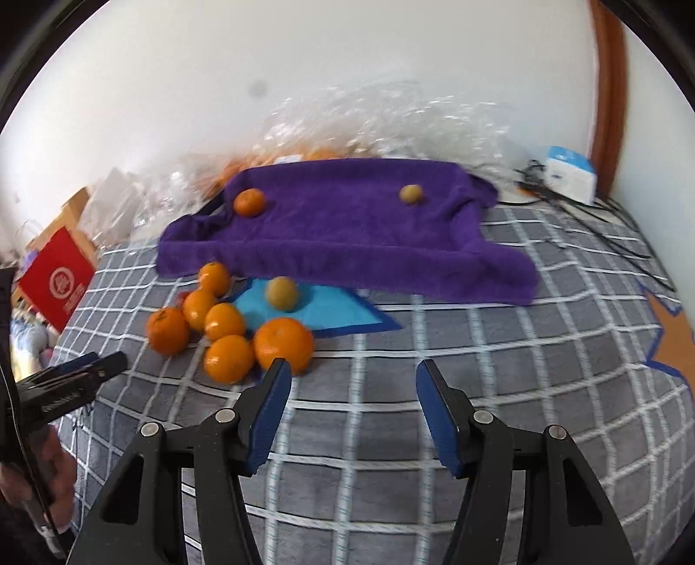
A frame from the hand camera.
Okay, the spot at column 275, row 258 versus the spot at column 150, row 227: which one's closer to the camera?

the spot at column 275, row 258

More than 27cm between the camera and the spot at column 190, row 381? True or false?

False.

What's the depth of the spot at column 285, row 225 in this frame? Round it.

29cm from the camera.

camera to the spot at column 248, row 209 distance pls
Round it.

Roughly 31cm.

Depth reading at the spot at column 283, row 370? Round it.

Around 10cm.

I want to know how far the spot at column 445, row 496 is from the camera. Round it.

Maybe 11cm.

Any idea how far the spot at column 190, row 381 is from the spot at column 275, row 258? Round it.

It comes to 12cm.

